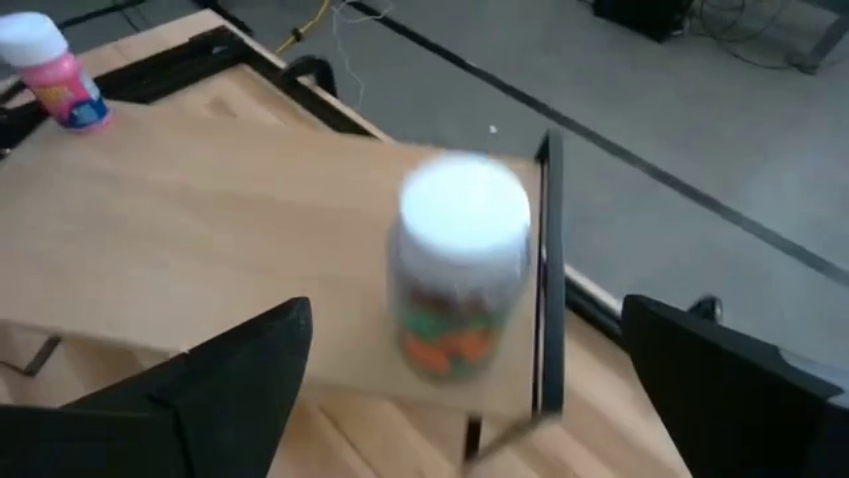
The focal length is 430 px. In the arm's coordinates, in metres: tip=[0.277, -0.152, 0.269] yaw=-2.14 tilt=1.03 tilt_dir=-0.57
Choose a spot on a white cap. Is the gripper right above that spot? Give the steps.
White cap: at (464, 197)
Where the gripper would land: (453, 448)
Error right in the image: about 0.002 m
Error up in the image: about 0.066 m
Image right, in the arm's axes = (cos(yaw), sin(yaw)) = (cos(-2.14), sin(-2.14)) = (-0.539, -0.842)
Image up, in the arm's axes = (-sin(yaw), cos(yaw)) = (0.842, -0.539)
Move = error right * image right + error up * image up = 0.002 * (-0.539, -0.842) + 0.066 * (0.842, -0.539) = (0.054, -0.037) m
Goal = tip + move = (0.277, -0.152) + (0.054, -0.037) = (0.331, -0.189) m
Distance to move = sqrt(0.054^2 + (-0.037)^2) = 0.065 m
Lined up (within 0.02 m)? 0.065 >= 0.02, so no
